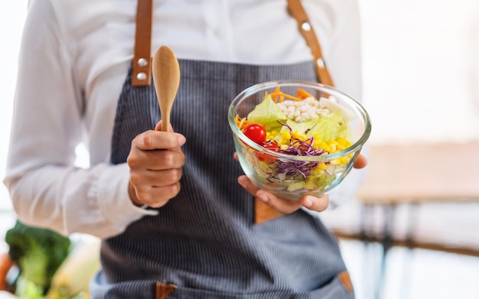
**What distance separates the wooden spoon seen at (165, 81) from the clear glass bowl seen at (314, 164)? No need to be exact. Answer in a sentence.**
The wooden spoon seen at (165, 81) and the clear glass bowl seen at (314, 164) are 8 in apart.

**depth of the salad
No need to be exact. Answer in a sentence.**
Relative to the camera, the salad sits at a depth of 37 in.

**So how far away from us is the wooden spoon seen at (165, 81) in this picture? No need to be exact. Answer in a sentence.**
The camera is separated from the wooden spoon seen at (165, 81) by 36 in.

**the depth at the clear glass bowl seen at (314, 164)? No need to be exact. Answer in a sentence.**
From where the picture was taken, the clear glass bowl seen at (314, 164) is about 37 in away.

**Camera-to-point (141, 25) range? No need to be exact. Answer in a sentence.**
Point (141, 25) sits 46 in from the camera.

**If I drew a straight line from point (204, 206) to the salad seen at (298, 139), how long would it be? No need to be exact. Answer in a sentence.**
The 3D distance between point (204, 206) and the salad seen at (298, 139) comes to 12 in.

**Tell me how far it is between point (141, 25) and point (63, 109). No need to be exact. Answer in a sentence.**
distance from point (141, 25) to point (63, 109) is roughly 7 in

